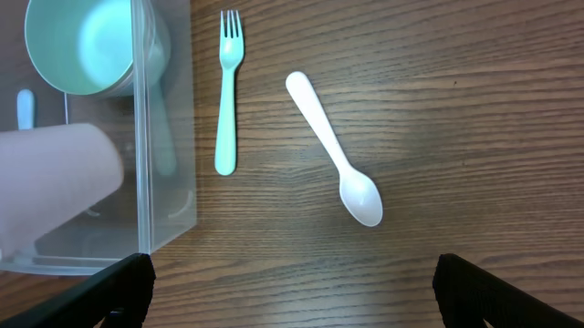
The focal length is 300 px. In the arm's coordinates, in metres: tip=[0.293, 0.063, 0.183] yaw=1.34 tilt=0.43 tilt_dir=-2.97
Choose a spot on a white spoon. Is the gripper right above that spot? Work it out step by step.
White spoon: at (358, 189)
Spot straight below the gripper: (325, 191)
Offset right in the image ~ 0.031 m
Offset up in the image ~ 0.004 m
Image right, in the arm's axes = (cos(yaw), sin(yaw)) = (cos(1.34), sin(1.34)) = (0.229, 0.973)
Image up, in the arm's axes = (-sin(yaw), cos(yaw)) = (-0.973, 0.229)
Move = offset right * image right + offset up * image up = 0.031 * (0.229, 0.973) + 0.004 * (-0.973, 0.229) = (0.003, 0.031) m
Target = tip + move = (0.293, 0.063) + (0.003, 0.031) = (0.296, 0.094) m
Length of the move = sqrt(0.003**2 + 0.031**2) = 0.031 m
Lined up (within 0.02 m)? 0.031 >= 0.02, so no
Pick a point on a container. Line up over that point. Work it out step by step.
Container: at (144, 214)
Spot straight below the gripper: (325, 191)
Offset right in the image ~ -0.125 m
Offset up in the image ~ -0.008 m
Image right, in the arm's axes = (cos(yaw), sin(yaw)) = (cos(1.34), sin(1.34)) = (0.229, 0.973)
Image up, in the arm's axes = (-sin(yaw), cos(yaw)) = (-0.973, 0.229)
Move = offset right * image right + offset up * image up = -0.125 * (0.229, 0.973) + (-0.008) * (-0.973, 0.229) = (-0.021, -0.123) m
Target = tip + move = (0.293, 0.063) + (-0.021, -0.123) = (0.272, -0.060) m
Length of the move = sqrt((-0.021)**2 + (-0.123)**2) = 0.125 m
Lined up before moving (within 0.02 m)? 0.125 >= 0.02, so no
